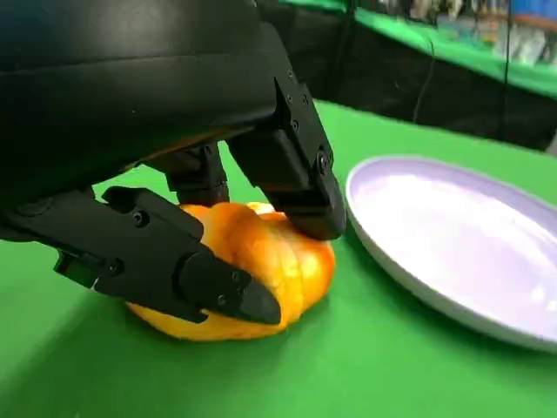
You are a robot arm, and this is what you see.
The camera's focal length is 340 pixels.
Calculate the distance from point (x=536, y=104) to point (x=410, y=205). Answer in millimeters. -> Estimated: 807 millimeters.
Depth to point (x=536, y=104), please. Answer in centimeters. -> 83.4 centimeters, roughly.
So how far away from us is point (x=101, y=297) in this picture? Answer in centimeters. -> Its depth is about 15.3 centimeters.
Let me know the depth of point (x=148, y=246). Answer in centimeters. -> I'd estimate 8.8 centimeters.
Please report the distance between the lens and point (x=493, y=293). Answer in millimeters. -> Looks like 206 millimeters.
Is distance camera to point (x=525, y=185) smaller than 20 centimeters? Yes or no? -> No.
